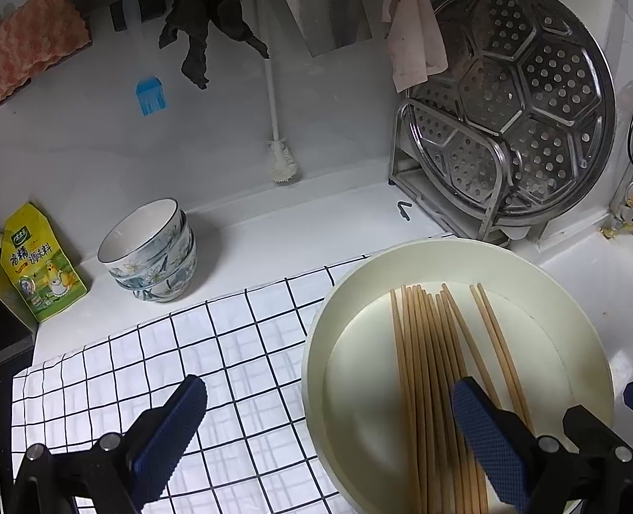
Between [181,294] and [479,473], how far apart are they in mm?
388

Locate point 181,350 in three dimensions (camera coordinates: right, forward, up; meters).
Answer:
(-0.153, 0.310, -0.101)

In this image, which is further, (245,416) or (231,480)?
(245,416)

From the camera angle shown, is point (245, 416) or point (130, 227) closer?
point (245, 416)

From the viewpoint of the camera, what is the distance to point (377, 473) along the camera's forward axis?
0.199m

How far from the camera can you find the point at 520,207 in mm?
297

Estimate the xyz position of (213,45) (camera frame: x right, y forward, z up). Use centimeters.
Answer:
(-12.6, 29.4, 26.1)

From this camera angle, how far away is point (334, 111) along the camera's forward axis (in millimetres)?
421

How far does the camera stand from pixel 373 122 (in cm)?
45.6

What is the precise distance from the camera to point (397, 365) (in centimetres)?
26.7

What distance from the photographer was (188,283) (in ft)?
1.210

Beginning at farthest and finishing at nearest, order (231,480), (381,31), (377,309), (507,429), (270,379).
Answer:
1. (381,31)
2. (377,309)
3. (270,379)
4. (231,480)
5. (507,429)

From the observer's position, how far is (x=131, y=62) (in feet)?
0.871

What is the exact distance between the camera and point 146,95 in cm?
25.6

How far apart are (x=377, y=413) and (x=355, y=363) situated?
0.053m

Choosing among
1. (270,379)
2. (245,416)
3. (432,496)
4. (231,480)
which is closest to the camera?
(432,496)

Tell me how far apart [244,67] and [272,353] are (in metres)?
0.348

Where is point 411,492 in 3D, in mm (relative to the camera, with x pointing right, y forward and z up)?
(74, 183, -185)

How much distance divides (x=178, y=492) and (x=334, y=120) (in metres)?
0.507

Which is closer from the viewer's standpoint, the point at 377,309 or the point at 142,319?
the point at 377,309

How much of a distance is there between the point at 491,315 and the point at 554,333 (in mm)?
83

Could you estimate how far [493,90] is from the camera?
10.92 inches

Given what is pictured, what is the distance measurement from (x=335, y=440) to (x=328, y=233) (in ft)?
0.949
